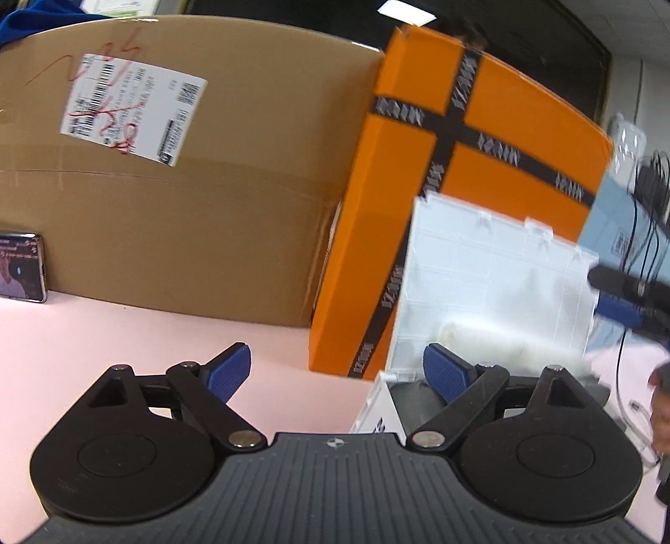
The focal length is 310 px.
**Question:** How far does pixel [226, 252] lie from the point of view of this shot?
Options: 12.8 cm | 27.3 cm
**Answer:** 27.3 cm

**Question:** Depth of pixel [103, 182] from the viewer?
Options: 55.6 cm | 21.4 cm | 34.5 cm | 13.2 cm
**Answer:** 21.4 cm

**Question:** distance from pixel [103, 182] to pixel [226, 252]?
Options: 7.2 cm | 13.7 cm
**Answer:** 13.7 cm

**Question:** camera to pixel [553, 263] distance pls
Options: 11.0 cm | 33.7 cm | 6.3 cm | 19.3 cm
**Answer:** 19.3 cm

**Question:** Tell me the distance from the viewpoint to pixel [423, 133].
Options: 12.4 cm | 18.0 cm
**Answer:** 18.0 cm

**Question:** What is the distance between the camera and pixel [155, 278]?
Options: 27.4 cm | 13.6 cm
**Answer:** 27.4 cm

